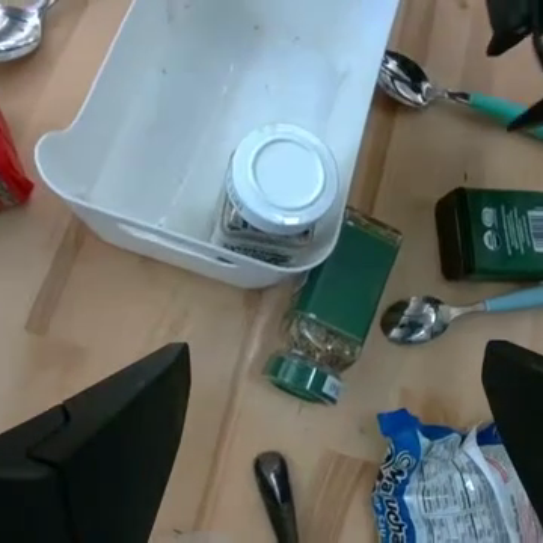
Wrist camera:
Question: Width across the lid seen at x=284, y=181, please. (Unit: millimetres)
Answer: 44

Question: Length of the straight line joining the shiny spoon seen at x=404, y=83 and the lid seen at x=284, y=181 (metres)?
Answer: 0.197

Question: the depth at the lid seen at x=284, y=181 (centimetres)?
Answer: 19.5

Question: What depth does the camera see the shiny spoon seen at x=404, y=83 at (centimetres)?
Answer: 34.4

